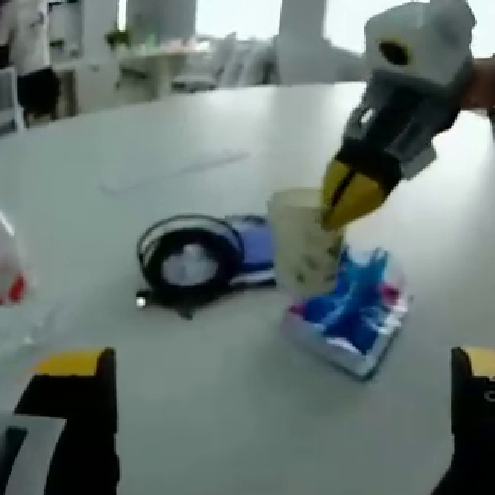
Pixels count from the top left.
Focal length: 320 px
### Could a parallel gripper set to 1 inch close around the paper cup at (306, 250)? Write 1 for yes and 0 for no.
0

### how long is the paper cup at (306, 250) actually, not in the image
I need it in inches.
about 3.7 inches

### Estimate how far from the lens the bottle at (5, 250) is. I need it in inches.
about 7.3 inches

